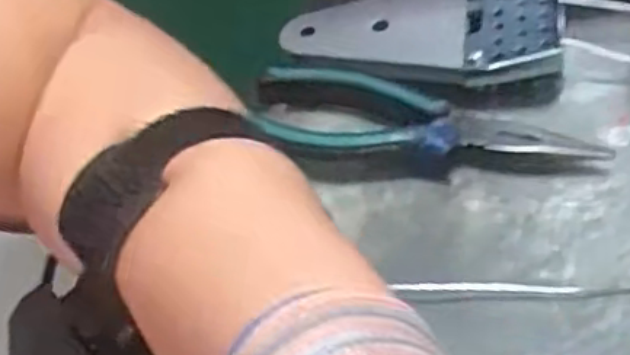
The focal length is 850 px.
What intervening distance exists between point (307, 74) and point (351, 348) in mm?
244

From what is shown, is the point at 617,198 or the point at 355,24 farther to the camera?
the point at 355,24

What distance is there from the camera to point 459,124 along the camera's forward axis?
14.34 inches

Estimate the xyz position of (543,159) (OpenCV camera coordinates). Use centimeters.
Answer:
(9.9, -0.8, 35.9)

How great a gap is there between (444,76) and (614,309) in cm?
13.2

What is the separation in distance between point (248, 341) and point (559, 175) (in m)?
0.227

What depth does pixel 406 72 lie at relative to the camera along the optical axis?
39.4cm

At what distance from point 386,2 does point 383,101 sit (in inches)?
2.41

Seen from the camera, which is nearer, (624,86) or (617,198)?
(617,198)

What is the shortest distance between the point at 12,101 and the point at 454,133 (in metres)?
0.179

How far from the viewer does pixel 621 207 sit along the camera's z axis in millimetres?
348

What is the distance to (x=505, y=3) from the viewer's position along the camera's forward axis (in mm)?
400

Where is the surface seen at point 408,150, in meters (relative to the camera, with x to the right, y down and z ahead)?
(0.041, -0.012, 0.369)

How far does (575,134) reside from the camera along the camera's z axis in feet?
1.188

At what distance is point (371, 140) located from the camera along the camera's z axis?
1.209 ft

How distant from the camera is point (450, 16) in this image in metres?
0.397

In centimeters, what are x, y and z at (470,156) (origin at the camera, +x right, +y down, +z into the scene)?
(6.8, -0.9, 36.4)

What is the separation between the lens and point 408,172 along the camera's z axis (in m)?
0.371

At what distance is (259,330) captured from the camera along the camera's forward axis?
0.558 ft

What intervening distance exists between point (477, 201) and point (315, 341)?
8.15 inches
